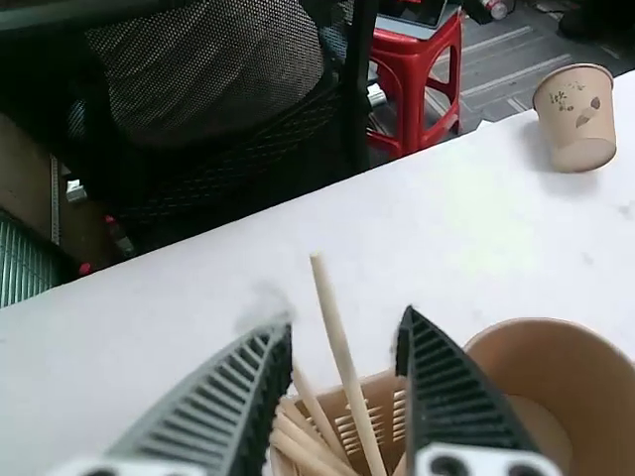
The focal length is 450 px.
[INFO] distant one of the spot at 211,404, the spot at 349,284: the spot at 349,284
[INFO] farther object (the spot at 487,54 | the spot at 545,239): the spot at 487,54
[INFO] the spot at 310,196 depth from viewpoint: 0.471 meters
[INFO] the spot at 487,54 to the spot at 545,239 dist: 1.646 meters
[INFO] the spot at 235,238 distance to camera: 0.459 meters
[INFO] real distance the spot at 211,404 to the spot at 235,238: 0.371 meters
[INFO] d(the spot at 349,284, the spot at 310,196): 0.115 meters
